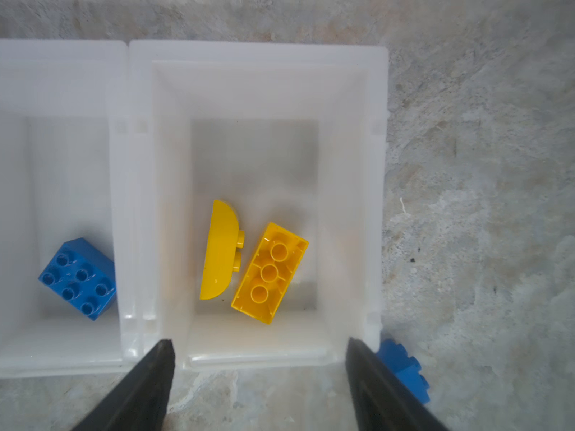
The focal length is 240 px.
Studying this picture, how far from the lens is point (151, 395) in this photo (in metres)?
0.07

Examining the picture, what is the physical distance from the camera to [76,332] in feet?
0.52

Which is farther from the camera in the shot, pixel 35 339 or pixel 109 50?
pixel 35 339

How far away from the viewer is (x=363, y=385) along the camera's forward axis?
0.274 feet

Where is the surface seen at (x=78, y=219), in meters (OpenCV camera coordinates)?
(-0.162, 0.003, 0.172)

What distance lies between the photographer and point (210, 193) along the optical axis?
183mm

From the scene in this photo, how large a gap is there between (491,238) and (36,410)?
0.41 metres

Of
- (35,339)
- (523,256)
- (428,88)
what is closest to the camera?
(35,339)

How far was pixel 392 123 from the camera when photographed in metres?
0.20

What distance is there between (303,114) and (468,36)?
153mm

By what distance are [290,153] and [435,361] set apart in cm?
21.3

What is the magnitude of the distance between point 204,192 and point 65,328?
0.14 metres

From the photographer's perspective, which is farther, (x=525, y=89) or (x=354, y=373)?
(x=525, y=89)

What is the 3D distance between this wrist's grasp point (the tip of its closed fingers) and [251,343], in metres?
0.07

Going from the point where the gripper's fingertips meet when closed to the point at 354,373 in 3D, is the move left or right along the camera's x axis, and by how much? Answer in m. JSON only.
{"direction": "right", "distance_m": 0.033}

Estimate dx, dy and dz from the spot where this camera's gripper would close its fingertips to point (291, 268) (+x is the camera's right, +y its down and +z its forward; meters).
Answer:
(0.010, -0.014, 0.083)

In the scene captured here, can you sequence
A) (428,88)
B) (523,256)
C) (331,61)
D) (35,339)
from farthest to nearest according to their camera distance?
(523,256), (428,88), (35,339), (331,61)

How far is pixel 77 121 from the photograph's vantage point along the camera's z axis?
16.6 cm

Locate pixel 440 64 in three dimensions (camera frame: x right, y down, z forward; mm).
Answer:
(122, -114, 208)

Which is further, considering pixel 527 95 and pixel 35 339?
pixel 527 95

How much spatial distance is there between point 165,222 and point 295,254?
0.09 m

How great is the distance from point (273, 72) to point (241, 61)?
0.02 metres

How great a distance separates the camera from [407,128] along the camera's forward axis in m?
0.21

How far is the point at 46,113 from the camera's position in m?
0.16

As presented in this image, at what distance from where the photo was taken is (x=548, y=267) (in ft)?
0.77

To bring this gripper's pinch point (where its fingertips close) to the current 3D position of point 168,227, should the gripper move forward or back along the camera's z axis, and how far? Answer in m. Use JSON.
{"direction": "forward", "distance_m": 0.028}

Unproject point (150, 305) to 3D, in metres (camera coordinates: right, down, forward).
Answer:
(-0.068, 0.041, 0.113)
